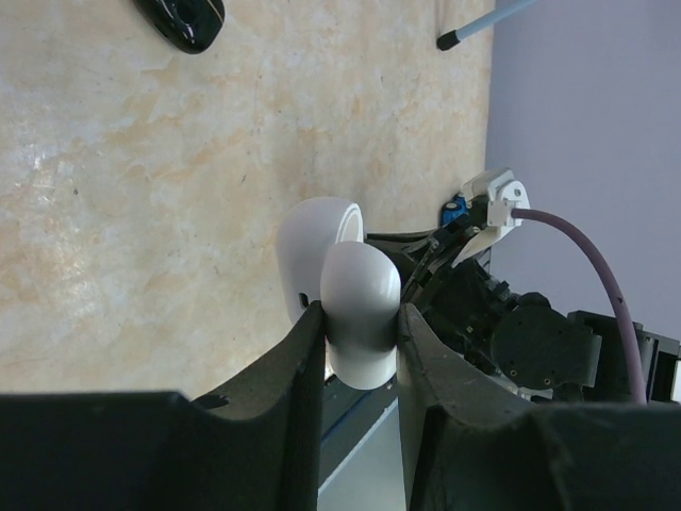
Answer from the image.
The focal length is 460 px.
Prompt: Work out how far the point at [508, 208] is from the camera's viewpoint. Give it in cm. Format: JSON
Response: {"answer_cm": 33.4}

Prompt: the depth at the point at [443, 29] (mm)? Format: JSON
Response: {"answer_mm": 589}

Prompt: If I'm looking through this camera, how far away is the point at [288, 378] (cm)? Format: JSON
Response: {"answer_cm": 8.7}

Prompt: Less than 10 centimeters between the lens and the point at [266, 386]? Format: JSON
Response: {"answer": true}

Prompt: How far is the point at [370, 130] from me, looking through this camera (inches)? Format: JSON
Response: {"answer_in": 19.1}

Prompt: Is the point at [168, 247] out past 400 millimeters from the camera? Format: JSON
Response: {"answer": false}

